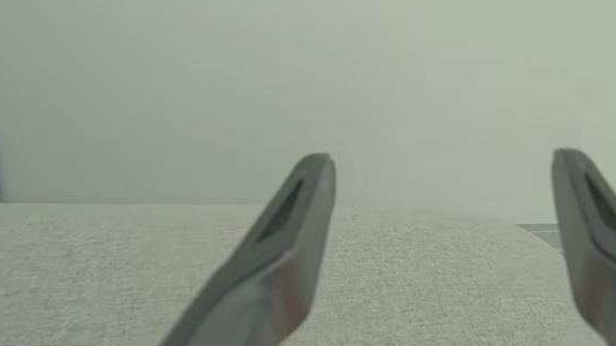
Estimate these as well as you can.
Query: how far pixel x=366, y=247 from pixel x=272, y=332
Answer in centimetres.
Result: 25.7 centimeters.
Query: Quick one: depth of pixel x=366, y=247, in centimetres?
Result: 33.5 centimeters.
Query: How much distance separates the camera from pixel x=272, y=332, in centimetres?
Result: 8.2 centimeters.
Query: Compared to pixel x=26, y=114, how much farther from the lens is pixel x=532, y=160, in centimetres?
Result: 14.3 centimeters.
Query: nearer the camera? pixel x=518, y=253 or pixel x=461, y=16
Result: Pixel x=518, y=253.
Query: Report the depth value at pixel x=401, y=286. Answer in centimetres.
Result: 31.2 centimeters.
